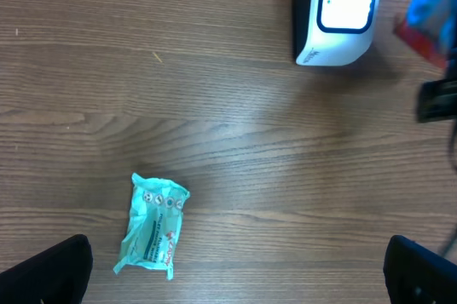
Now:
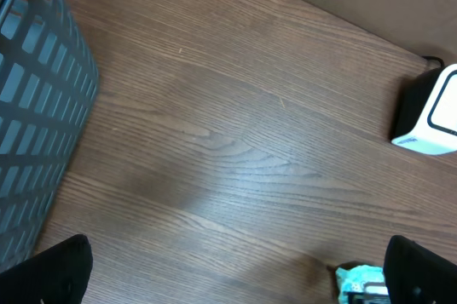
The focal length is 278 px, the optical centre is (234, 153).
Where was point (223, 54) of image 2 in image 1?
[71, 21]
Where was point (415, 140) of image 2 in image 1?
[317, 52]
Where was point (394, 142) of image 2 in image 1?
[299, 63]
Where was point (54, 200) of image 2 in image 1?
out of view
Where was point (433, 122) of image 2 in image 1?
[326, 25]
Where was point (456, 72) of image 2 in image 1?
out of view
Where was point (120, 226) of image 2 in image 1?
[17, 246]
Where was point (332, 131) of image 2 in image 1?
[225, 72]
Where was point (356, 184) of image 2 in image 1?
[271, 122]
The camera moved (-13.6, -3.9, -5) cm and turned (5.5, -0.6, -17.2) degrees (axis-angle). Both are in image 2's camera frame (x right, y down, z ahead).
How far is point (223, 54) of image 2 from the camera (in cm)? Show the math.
Same point in image 1: (71, 21)
Lens distortion: small
Without the rotation = (71, 21) rotated by (-5.5, 0.6, 17.2) degrees = (122, 14)
Parallax in x = 122 - 223 = -101 px
Pixels from centre = 122 - 234 = -112 px
Depth = (focal length · move right - pixels from centre · move ahead) / parallax = (278 · (-13.6) - (-112) · (-5)) / (-101) = (-3780.8 - 560) / (-101) = -4340.8 / (-101) = 43.0 cm
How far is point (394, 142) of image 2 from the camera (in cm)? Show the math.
Same point in image 1: (299, 63)
Lens distortion: small
Without the rotation = (299, 63) rotated by (-5.5, 0.6, 17.2) degrees = (320, 114)
Parallax in x = 320 - 394 = -74 px
Pixels from centre = 320 - 234 = 86 px
Depth = (focal length · move right - pixels from centre · move ahead) / parallax = (278 · (-13.6) - 86 · (-5)) / (-74) = (-3780.8 - (-430)) / (-74) = -3350.8 / (-74) = 45.3 cm
